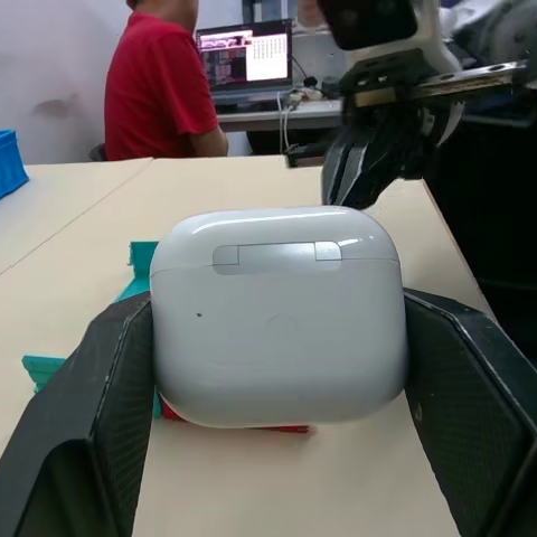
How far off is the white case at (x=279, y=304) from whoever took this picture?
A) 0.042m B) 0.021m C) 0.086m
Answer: C)
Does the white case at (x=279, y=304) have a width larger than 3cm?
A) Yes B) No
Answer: A)
